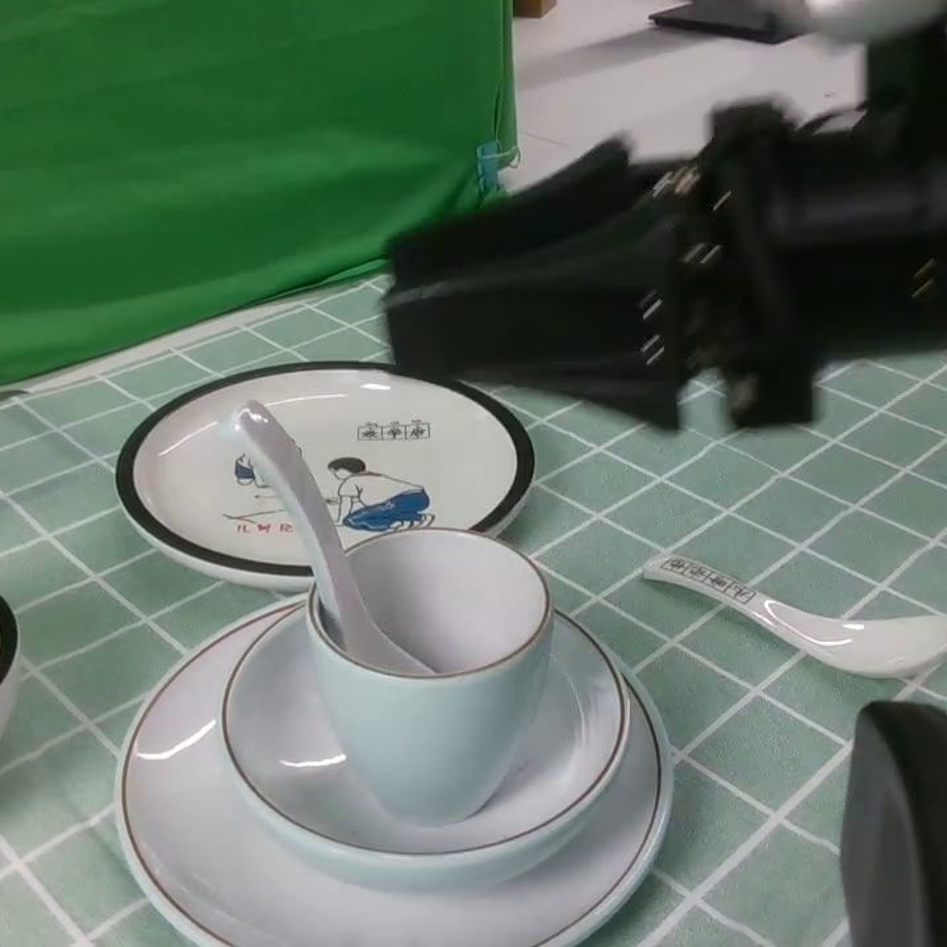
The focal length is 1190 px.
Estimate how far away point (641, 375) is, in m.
0.279
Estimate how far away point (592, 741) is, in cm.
38.6
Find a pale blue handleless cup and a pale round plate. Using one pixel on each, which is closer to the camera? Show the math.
Pale blue handleless cup: at (429, 728), depth ≈ 33.7 cm
Pale round plate: at (417, 449), depth ≈ 59.1 cm
Depths: 33.7 < 59.1
Answer: pale blue handleless cup
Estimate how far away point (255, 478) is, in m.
0.566
